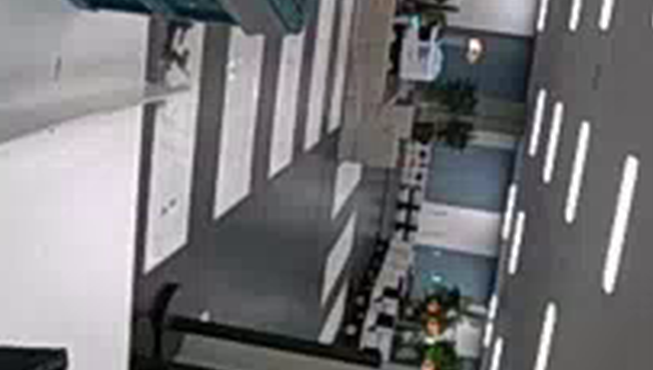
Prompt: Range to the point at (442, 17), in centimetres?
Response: 959.7

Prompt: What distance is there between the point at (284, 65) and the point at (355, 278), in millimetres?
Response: 6104

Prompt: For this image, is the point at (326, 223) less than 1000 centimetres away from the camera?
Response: yes

